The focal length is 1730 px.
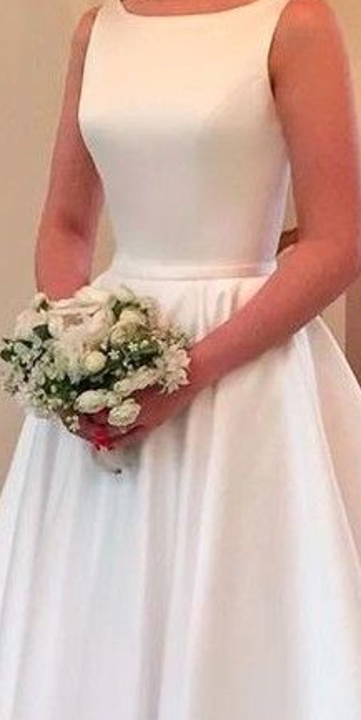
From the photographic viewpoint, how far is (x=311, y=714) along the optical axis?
2.05m

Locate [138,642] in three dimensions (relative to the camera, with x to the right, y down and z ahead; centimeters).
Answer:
(-5, 34, 206)

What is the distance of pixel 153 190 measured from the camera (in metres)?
2.20

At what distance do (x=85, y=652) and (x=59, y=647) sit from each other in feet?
0.14

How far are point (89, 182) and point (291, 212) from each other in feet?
6.64

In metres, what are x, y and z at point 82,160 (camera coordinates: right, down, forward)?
(-0.13, -0.27, 2.37)

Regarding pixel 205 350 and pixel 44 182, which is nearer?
pixel 205 350

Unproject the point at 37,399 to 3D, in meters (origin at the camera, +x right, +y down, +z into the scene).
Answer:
(-0.17, 0.05, 2.06)

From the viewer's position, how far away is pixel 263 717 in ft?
6.76

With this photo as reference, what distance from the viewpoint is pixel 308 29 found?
6.97 ft

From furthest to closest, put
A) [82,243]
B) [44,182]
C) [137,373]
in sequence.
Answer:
[44,182], [82,243], [137,373]

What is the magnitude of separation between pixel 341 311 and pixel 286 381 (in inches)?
87.0

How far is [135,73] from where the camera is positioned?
2.20m

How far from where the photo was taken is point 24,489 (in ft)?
7.31

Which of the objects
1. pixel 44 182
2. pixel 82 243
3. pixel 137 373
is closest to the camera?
pixel 137 373

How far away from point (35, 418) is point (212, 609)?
352 mm

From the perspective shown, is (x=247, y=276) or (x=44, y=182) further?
(x=44, y=182)

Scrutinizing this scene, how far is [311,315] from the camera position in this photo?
7.03ft

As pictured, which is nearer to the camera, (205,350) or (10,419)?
(205,350)

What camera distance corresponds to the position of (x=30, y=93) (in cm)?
374

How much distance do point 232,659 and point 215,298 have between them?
0.46 meters

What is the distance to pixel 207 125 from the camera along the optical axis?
84.1 inches

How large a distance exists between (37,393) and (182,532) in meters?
0.25
